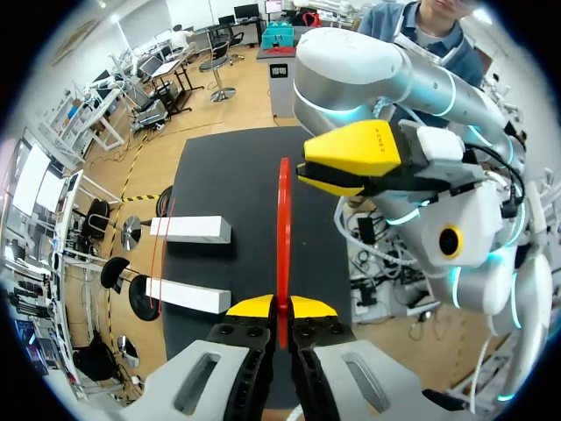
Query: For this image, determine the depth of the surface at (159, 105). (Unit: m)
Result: 1.766
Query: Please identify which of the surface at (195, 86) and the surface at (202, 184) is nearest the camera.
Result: surface at (202, 184)
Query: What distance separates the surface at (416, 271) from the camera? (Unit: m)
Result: 1.097
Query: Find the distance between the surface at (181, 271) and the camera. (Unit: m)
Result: 0.584
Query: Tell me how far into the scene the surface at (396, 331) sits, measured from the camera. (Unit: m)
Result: 1.098
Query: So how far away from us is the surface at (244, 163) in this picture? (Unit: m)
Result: 0.727
